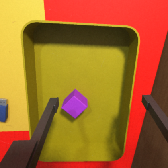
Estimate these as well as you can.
Question: What move in the plane normal to the approach direction makes the tool tip face the cube at (74,104) head-on? [cm] Answer in JSON. Positive means left and down.
Answer: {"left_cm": 3.8, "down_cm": 3.8}

